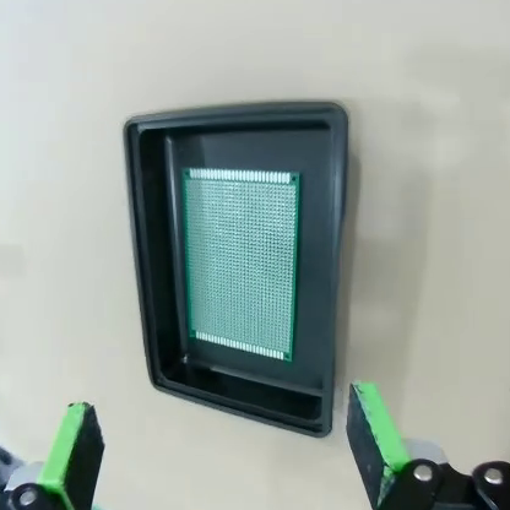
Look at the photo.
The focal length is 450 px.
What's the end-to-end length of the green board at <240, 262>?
0.120 metres
